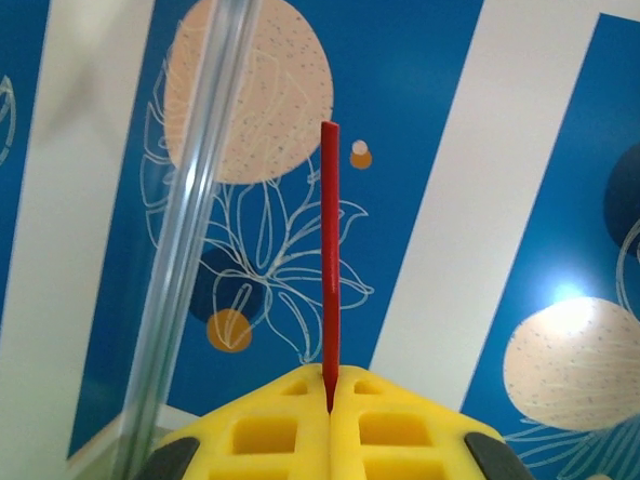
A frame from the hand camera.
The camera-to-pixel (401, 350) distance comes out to 53.5 centimeters.
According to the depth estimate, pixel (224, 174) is 53.6 centimeters from the camera.
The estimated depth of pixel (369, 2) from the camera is 48.3 centimeters.
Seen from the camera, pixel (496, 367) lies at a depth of 52.0 centimeters.
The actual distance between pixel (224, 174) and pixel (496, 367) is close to 41.4 centimeters.
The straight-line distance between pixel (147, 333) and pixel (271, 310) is 15.9 centimeters.
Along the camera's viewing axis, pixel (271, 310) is 55.3 centimeters out.
